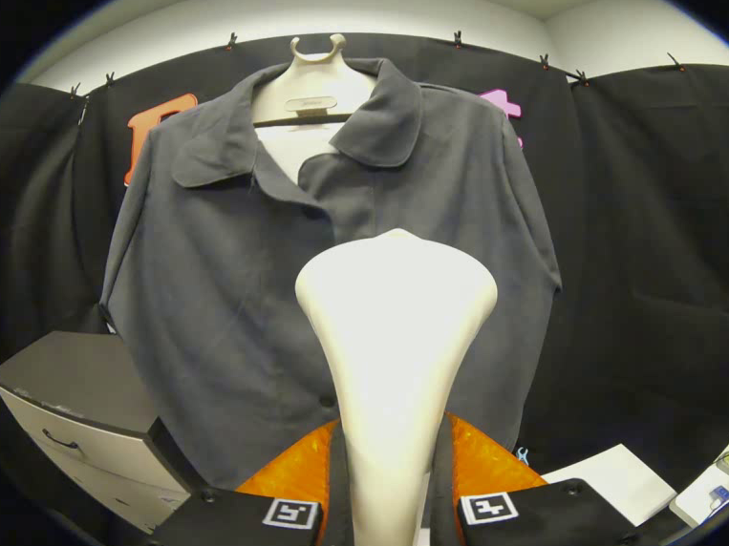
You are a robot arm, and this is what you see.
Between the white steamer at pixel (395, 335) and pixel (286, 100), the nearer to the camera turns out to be the white steamer at pixel (395, 335).
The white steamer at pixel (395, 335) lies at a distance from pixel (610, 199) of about 47.1 inches.
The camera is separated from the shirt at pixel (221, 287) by 10.3 inches.
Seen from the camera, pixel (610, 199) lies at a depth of 33.8 inches.
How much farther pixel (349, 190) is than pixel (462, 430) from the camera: 6.1 inches.
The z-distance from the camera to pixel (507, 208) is 10.3 inches.
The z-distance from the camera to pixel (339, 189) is 10.1 inches.
